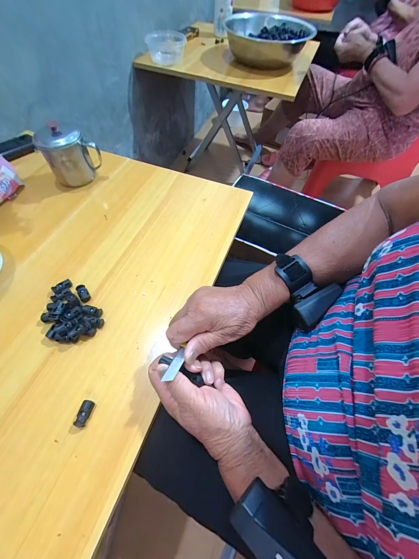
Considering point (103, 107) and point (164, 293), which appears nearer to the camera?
point (164, 293)

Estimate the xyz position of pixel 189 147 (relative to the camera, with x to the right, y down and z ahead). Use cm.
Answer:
(-11.9, -77.7, 137.7)

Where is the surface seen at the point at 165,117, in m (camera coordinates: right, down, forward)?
(-0.213, -0.781, 1.132)

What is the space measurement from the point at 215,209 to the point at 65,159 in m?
0.30

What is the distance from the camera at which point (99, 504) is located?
0.777ft

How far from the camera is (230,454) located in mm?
226

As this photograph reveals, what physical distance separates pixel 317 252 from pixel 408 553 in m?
0.25

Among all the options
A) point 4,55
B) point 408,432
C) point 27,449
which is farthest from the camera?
point 4,55

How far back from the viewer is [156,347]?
0.32m

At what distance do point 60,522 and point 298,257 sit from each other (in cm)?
37.9

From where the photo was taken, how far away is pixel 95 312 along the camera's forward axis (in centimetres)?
33.6

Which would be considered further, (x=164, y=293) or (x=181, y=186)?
(x=181, y=186)

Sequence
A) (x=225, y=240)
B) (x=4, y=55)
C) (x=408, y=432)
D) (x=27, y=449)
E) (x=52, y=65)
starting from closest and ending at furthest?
(x=408, y=432) → (x=27, y=449) → (x=225, y=240) → (x=4, y=55) → (x=52, y=65)

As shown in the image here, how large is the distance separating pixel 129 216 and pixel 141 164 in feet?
0.52

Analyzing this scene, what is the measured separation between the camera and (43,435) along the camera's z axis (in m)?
0.27

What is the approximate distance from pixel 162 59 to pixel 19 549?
1.14 meters

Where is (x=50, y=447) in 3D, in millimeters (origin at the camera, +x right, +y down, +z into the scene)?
(-177, 186, 260)

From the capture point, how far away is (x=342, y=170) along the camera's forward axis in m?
1.03

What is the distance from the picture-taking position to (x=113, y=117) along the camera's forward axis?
0.80m

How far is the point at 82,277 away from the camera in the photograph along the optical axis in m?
0.37

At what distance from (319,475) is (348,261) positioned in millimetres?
226

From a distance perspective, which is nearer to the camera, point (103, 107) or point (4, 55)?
point (4, 55)

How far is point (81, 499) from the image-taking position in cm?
24.0
